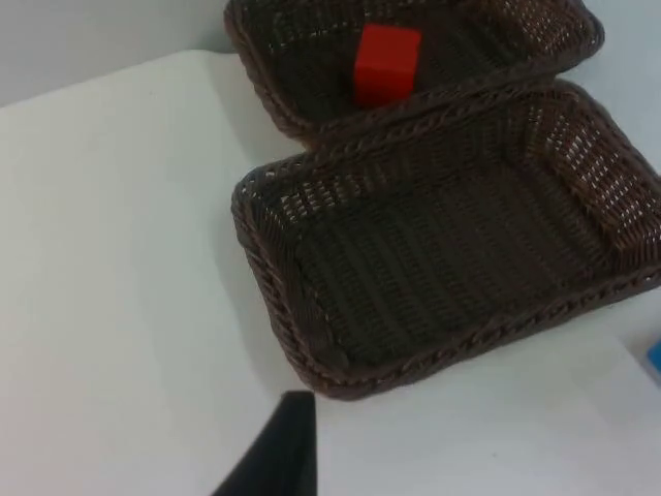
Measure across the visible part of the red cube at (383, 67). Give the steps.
Real size: about 5.0 cm
Edges: (355, 63), (415, 72)
Size in pixels = sqrt((415 - 355)^2 + (72 - 63)^2) = 61 px
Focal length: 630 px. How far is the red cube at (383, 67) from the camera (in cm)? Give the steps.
Depth = focal length * real size / size in pixels = 630 * 5.0 / 61 = 51.6 cm
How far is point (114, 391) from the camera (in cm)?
44.6
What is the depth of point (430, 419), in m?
0.43
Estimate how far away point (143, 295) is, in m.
0.49
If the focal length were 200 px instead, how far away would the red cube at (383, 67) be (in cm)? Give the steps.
Depth = focal length * real size / size in pixels = 200 * 5.0 / 61 = 16.4 cm
